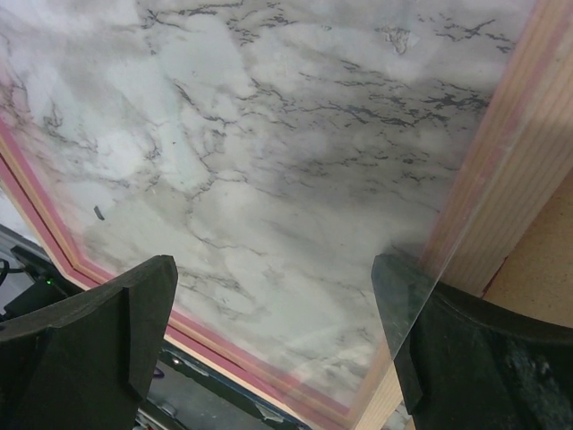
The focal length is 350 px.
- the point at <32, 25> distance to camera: 6.7 in
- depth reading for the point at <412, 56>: 3.8 in
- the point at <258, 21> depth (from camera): 4.4 in
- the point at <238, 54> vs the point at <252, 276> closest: the point at <238, 54>
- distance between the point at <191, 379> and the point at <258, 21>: 17.6 in
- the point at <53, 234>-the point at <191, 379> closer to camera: the point at <53, 234>
